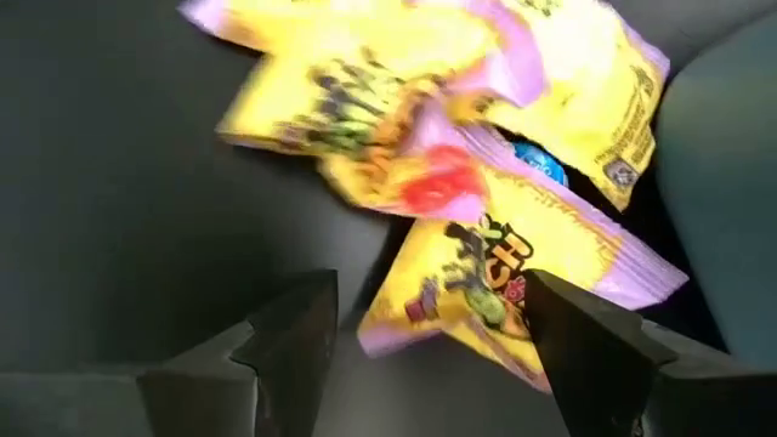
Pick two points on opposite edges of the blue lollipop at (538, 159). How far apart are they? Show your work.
Real size: about 2.1 cm
Endpoints: (511, 142), (567, 177)
Size in pixels = sqrt((567 - 511)^2 + (177 - 142)^2) = 66 px
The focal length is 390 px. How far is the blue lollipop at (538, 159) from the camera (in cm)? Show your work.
Distance = focal length * real size / size in pixels = 390 * 2.1 / 66 = 12.4 cm
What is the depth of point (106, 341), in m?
0.098
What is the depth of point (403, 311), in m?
0.105
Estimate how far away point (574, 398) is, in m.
0.082
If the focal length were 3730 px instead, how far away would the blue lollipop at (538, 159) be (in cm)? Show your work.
Distance = focal length * real size / size in pixels = 3730 * 2.1 / 66 = 118.7 cm
